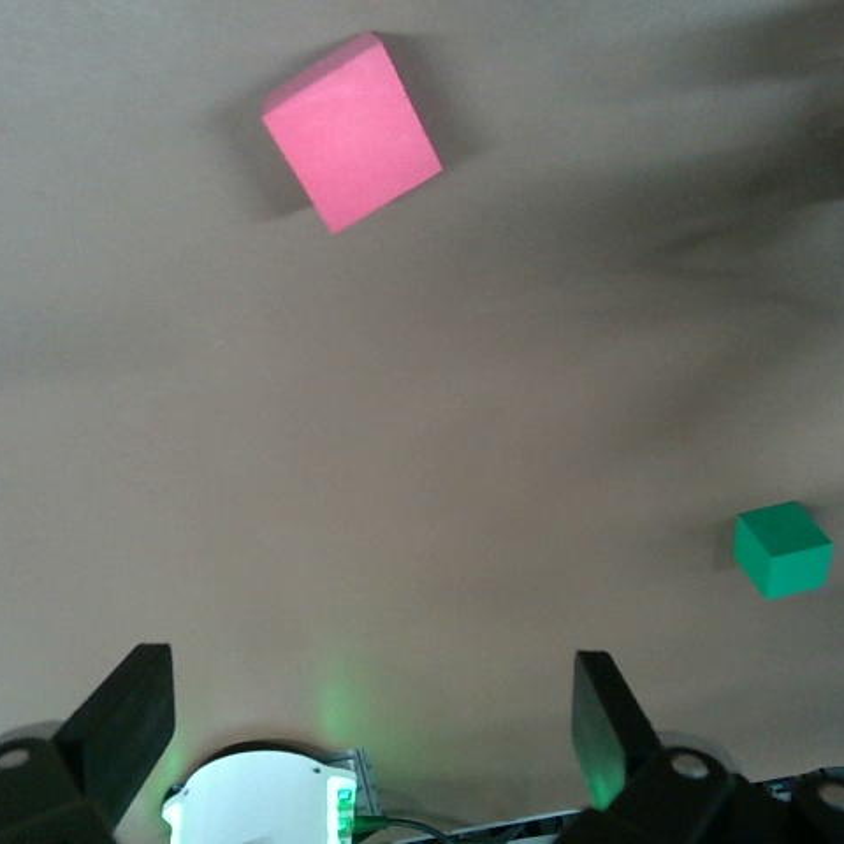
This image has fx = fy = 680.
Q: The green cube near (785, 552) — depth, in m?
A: 0.512 m.
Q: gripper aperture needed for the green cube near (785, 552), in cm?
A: 6.9 cm.
